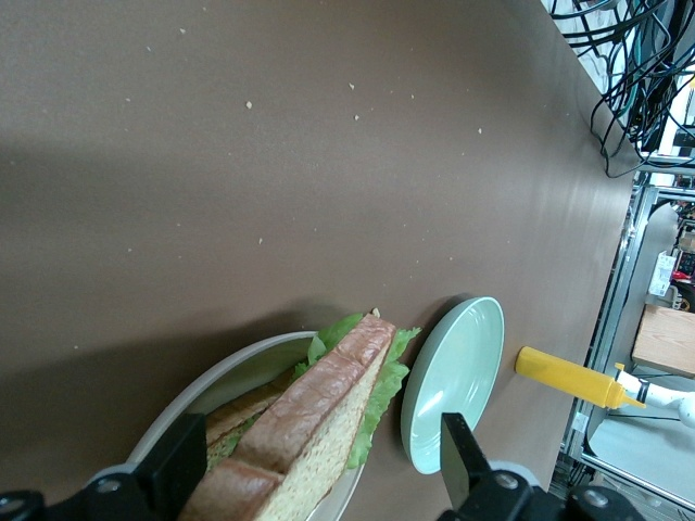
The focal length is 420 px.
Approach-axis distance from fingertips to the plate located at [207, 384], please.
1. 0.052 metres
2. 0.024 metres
1. 0.052 metres
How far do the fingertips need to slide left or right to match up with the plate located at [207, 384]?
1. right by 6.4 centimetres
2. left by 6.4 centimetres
2. left by 6.4 centimetres
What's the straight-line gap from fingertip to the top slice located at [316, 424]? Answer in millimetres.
4 millimetres
